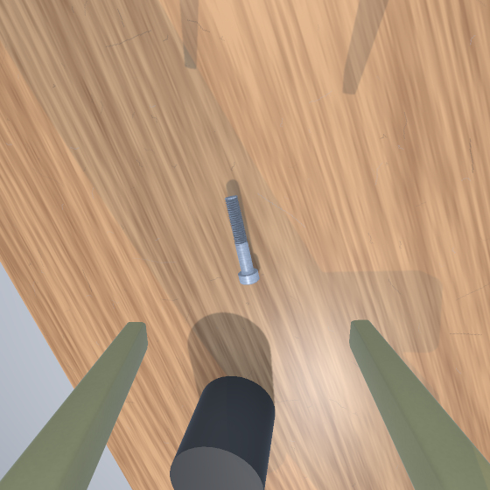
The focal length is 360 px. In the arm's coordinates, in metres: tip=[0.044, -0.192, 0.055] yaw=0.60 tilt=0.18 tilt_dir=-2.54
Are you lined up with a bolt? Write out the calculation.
Bolt: pixel (241, 242)
Where the gripper would land: (277, 244)
Offset right in the image ≈ -0.021 m
Offset up in the image ≈ 0.003 m
Image right, in the arm's axes = (cos(yaw), sin(yaw)) = (cos(0.60), sin(0.60)) = (0.825, 0.565)
Image up, in the arm's axes = (-sin(yaw), cos(yaw)) = (-0.565, 0.825)
Move = offset right × image right + offset up × image up = -0.021 × (0.825, 0.565) + 0.003 × (-0.565, 0.825) = (-0.019, -0.009) m
Goal = tip + move = (0.044, -0.192) + (-0.019, -0.009) = (0.025, -0.201) m
Length of the move = √((-0.019)² + (-0.009)²) = 0.021 m
Lined up (within 0.02 m)? 0.021 ≥ 0.02, so no
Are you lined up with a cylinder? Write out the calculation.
Cylinder: pixel (227, 438)
Where the gripper would land: (277, 244)
Offset right in the image ≈ -0.022 m
Offset up in the image ≈ -0.101 m
Image right, in the arm's axes = (cos(yaw), sin(yaw)) = (cos(0.60), sin(0.60)) = (0.825, 0.565)
Image up, in the arm's axes = (-sin(yaw), cos(yaw)) = (-0.565, 0.825)
Move = offset right × image right + offset up × image up = -0.022 × (0.825, 0.565) + (-0.101) × (-0.565, 0.825) = (0.039, -0.096) m
Goal = tip + move = (0.044, -0.192) + (0.039, -0.096) = (0.083, -0.288) m
Length of the move = √(0.039² + (-0.096)²) = 0.104 m
Lined up (within 0.02 m)? 0.104 ≥ 0.02, so no
